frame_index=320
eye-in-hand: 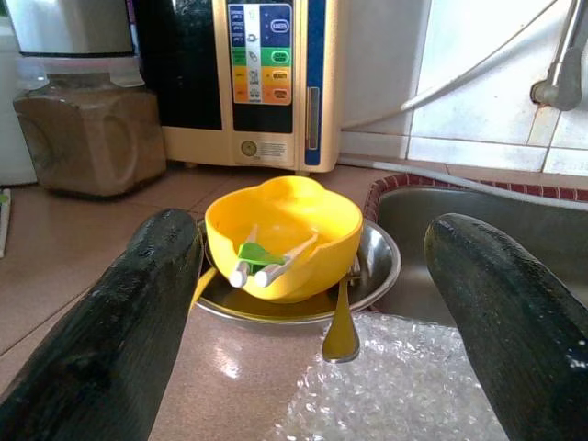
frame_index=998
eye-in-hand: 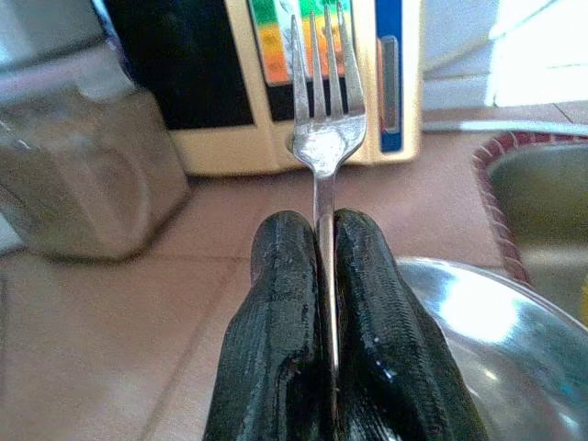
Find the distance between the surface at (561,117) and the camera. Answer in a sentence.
By my estimate, the surface at (561,117) is 0.375 m from the camera.
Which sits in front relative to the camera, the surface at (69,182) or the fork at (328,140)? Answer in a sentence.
Weighing the surface at (69,182) against the fork at (328,140) for camera distance, the nearer is the fork at (328,140).
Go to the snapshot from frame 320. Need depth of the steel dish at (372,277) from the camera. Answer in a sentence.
The camera is separated from the steel dish at (372,277) by 0.270 m.
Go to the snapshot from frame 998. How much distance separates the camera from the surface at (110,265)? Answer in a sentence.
The distance between the lens and the surface at (110,265) is 0.290 m.
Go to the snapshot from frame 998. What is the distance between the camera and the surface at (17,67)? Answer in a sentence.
The z-distance from the camera to the surface at (17,67) is 0.226 m.
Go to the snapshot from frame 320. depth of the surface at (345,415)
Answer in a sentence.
The surface at (345,415) is at a depth of 0.168 m.
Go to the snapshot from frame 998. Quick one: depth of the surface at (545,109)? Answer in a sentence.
The estimated depth of the surface at (545,109) from the camera is 0.393 m.
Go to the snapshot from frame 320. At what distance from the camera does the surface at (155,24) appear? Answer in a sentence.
Looking through the camera, the surface at (155,24) is about 0.405 m away.
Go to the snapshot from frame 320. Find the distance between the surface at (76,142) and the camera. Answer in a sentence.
The surface at (76,142) lies at roughly 0.362 m from the camera.
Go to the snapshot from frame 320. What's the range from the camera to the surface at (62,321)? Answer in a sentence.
The surface at (62,321) is at a depth of 0.061 m.
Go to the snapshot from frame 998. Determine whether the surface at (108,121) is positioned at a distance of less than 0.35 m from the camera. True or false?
true
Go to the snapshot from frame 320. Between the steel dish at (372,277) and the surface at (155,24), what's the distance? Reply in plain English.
Straight-line distance, the steel dish at (372,277) to the surface at (155,24): 0.359 m.
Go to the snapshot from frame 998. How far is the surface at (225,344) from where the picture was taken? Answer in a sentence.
From the lens, the surface at (225,344) is about 0.063 m away.
